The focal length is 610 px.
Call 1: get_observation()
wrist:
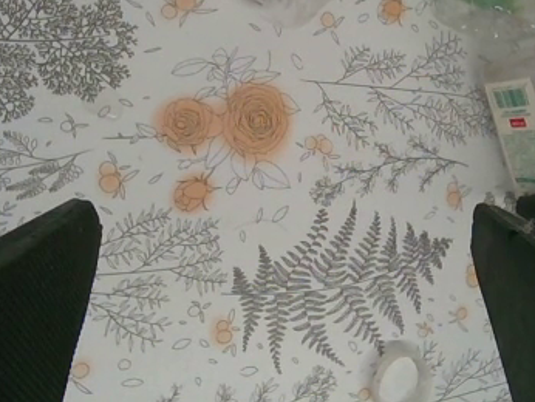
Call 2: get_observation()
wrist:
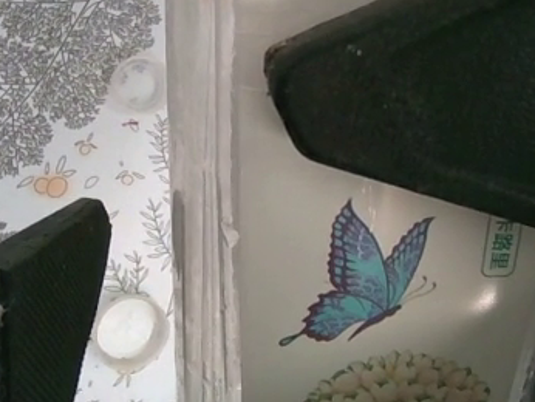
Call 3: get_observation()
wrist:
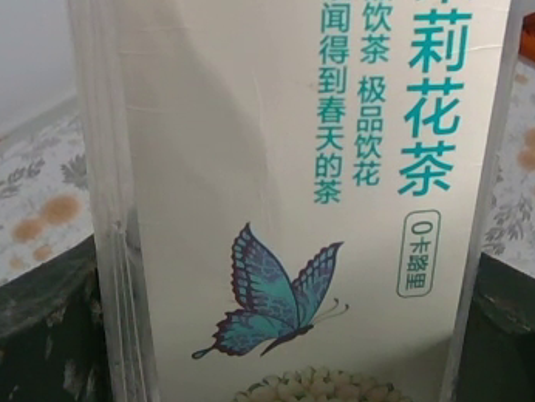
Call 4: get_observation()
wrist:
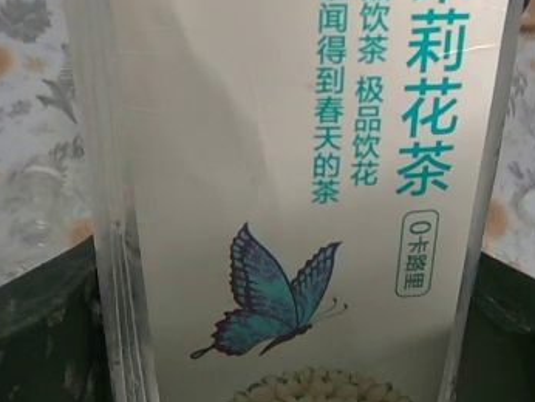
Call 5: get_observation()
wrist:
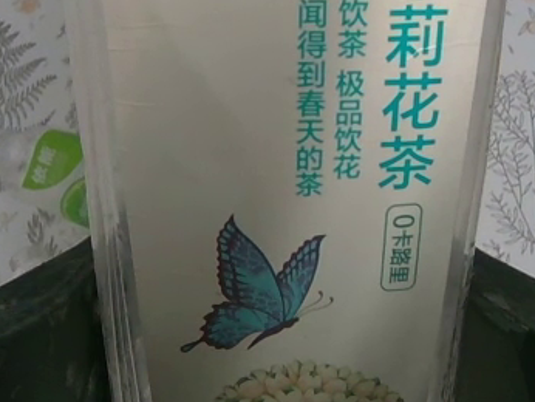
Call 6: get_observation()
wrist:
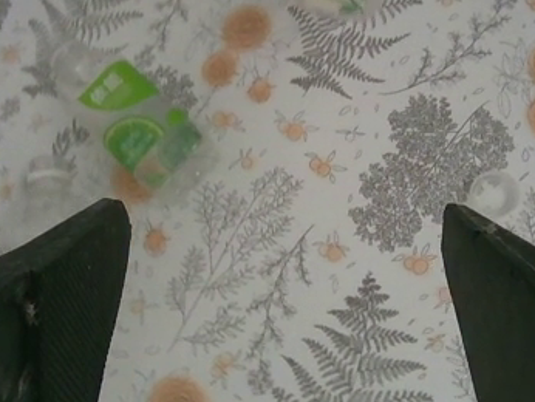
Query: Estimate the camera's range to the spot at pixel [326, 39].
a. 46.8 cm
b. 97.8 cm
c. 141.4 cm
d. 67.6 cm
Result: a
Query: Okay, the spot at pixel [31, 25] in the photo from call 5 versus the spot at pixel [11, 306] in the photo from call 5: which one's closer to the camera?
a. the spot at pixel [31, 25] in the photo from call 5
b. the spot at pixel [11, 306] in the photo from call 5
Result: b
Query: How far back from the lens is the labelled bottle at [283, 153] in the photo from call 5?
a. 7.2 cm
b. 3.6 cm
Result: a
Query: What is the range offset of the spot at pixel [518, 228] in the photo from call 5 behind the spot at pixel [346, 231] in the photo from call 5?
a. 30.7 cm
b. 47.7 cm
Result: a
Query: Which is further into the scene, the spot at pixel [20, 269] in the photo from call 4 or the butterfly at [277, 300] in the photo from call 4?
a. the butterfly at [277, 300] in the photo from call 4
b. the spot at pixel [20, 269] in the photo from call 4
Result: b
